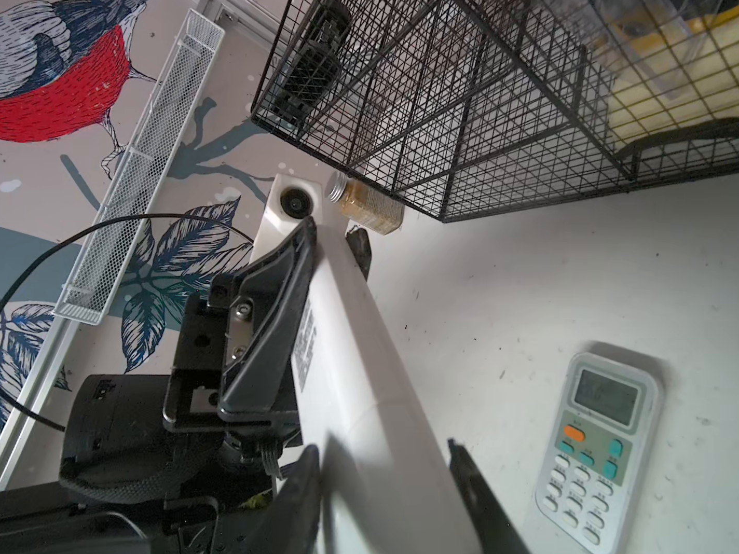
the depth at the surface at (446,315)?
38.9 cm
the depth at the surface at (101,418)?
20.1 cm
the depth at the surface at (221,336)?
18.3 cm
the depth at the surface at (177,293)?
62.9 cm
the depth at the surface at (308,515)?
7.5 cm
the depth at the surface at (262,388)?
15.0 cm
